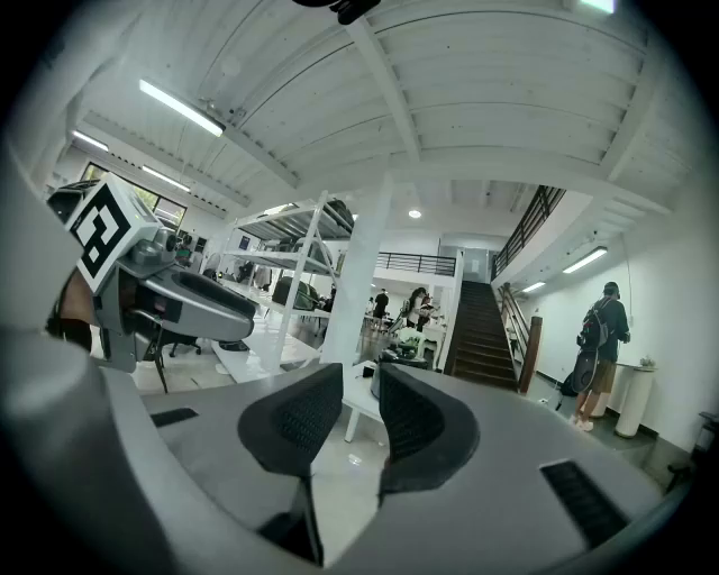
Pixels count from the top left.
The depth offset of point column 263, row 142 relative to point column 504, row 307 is -2.15 meters.
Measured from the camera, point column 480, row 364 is 2.64 meters away.
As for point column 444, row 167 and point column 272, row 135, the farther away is point column 272, row 135.
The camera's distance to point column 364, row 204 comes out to 1.67 meters.
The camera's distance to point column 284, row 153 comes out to 1.93 meters.
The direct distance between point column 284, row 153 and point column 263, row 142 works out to 0.34 meters.
